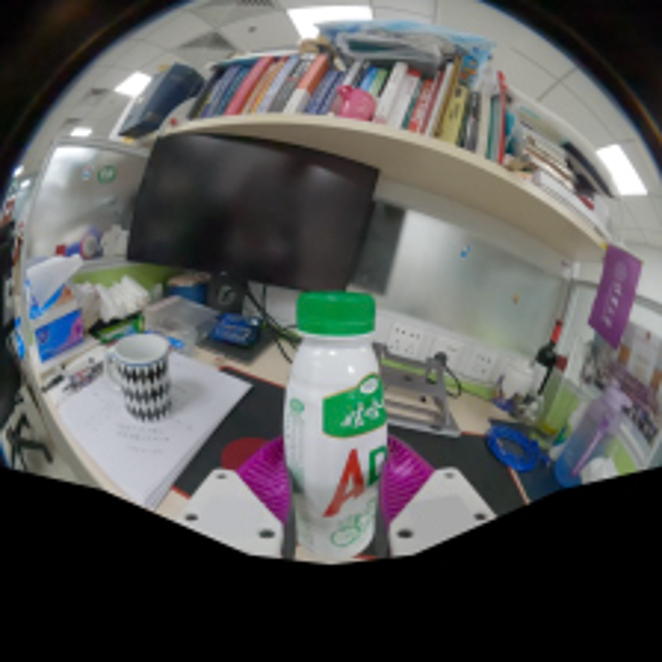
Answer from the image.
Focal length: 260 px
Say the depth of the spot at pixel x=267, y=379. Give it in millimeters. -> 479 millimeters
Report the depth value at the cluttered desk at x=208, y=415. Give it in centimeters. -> 32 centimeters
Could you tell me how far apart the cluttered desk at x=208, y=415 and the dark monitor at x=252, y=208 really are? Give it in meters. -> 0.41 meters
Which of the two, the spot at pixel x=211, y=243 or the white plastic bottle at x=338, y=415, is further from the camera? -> the spot at pixel x=211, y=243
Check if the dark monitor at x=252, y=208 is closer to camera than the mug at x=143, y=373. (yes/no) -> no
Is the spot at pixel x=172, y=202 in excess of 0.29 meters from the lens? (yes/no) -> yes
